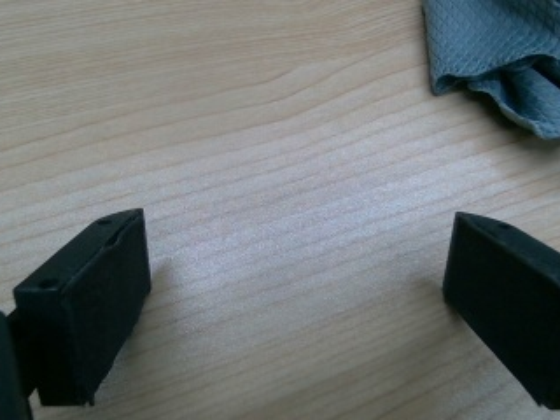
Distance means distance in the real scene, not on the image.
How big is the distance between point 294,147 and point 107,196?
0.061 metres

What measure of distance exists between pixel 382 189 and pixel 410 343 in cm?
4.5

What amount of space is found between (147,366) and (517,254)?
83 mm

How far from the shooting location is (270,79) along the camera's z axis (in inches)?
5.49

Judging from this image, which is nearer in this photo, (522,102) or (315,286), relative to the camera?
(315,286)

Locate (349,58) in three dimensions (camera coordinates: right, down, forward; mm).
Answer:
(26, -58, 147)

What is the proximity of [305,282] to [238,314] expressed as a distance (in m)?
0.020

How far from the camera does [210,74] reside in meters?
0.139

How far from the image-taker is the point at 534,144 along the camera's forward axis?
130 mm

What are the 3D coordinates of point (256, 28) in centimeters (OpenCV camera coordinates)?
(-1.0, -7.3, 15.3)

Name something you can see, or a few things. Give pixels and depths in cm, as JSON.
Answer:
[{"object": "cloth", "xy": [524, 60], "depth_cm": 13.1}]

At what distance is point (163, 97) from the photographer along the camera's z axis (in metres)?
0.133

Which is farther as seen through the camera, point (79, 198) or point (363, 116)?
point (363, 116)

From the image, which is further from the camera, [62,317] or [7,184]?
[7,184]

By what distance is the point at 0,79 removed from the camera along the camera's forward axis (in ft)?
0.438

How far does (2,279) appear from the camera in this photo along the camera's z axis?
0.099 m

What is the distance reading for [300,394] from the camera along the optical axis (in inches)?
3.53

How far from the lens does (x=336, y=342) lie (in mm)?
96
